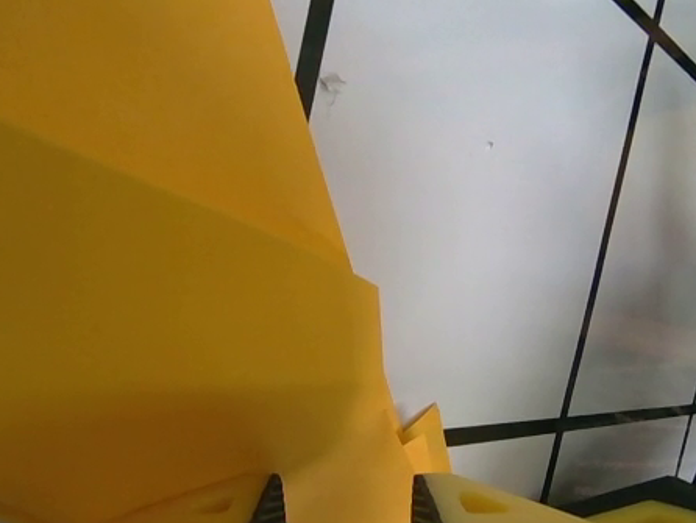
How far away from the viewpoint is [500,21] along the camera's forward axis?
4.41 inches

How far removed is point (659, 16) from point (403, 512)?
0.433 ft

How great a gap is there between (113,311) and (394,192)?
5.0 centimetres

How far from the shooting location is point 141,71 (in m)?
0.068

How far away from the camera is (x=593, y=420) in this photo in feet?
0.555

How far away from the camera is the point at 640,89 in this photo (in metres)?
0.153

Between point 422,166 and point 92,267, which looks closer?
point 92,267

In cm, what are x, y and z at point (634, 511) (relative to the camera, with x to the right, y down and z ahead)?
(6.8, 5.9, 14.5)

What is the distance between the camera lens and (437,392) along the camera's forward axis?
11.9cm

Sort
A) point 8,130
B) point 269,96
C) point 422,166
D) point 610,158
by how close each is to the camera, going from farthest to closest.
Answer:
point 610,158 > point 422,166 > point 269,96 > point 8,130

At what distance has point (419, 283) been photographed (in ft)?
0.359

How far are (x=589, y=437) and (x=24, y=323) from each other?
5.96 inches

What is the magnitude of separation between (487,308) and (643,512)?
0.220ft

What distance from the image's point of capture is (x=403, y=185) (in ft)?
0.336

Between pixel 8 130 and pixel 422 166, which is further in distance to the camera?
pixel 422 166

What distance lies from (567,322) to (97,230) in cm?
11.6

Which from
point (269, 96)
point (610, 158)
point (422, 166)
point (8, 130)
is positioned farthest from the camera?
point (610, 158)

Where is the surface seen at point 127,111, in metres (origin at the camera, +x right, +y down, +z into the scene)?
(-0.024, -0.016, 0.067)

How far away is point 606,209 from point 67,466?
0.432 feet

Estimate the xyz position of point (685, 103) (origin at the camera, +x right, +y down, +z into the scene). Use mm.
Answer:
(94, -44, 173)

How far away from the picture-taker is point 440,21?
4.01 inches

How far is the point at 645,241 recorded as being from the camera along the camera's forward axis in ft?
0.562
